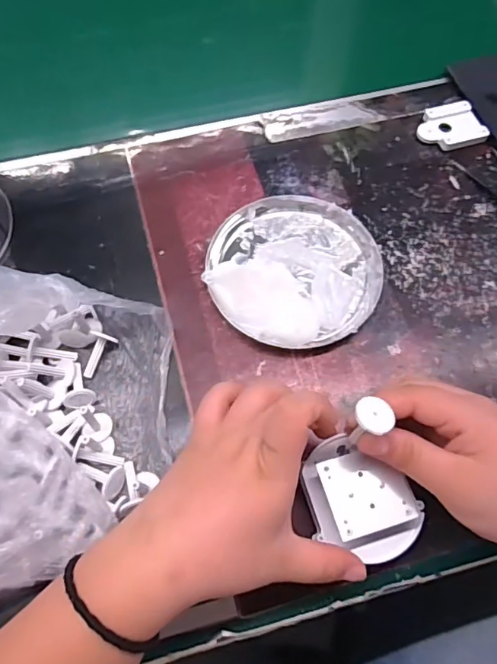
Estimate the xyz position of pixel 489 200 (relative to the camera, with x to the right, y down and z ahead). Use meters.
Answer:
(0.198, -0.109, 0.405)

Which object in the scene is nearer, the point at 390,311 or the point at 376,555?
the point at 376,555

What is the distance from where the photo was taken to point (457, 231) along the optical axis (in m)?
0.394

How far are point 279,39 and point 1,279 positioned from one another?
81.6cm

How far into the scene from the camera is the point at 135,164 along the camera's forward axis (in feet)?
1.363

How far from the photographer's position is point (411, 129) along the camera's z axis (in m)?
0.436

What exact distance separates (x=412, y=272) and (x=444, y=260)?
1.11 inches

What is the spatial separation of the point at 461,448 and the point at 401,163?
26.6 centimetres

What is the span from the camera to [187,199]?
0.403 meters

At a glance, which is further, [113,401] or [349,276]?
[349,276]

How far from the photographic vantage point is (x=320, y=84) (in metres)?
1.016

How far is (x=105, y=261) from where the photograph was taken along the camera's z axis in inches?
14.92

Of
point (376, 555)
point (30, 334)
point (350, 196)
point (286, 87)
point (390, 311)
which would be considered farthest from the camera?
point (286, 87)

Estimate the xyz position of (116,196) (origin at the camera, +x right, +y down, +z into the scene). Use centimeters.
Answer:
(-11.1, -11.5, 40.7)

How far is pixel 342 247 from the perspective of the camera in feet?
1.265

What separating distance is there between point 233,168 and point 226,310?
14.2cm

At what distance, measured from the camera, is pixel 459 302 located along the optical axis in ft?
1.205

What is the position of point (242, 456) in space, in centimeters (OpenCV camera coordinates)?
(-0.3, 6.2, 24.7)

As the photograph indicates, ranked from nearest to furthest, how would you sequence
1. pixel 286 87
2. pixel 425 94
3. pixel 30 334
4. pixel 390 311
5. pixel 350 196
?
pixel 30 334, pixel 390 311, pixel 350 196, pixel 425 94, pixel 286 87

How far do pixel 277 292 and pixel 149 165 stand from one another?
0.558 feet

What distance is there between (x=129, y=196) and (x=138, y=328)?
0.125 metres

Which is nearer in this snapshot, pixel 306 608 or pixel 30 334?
pixel 306 608

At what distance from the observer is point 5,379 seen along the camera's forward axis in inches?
12.11
